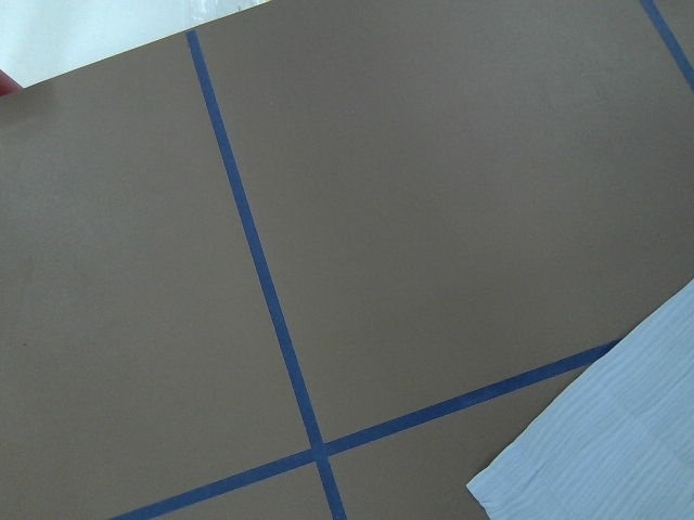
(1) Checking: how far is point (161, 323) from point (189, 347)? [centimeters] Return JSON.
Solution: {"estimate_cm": 3.2}
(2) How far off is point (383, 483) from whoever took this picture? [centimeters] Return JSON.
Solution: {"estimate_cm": 37.4}
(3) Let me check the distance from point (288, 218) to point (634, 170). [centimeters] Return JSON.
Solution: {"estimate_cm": 28.7}
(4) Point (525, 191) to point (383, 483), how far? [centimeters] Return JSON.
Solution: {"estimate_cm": 25.6}
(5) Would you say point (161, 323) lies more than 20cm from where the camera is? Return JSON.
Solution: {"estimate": true}
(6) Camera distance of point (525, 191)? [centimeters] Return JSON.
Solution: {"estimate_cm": 41.4}
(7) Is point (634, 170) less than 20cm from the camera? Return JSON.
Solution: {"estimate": false}
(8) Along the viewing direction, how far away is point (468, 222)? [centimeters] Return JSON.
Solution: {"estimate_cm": 41.2}
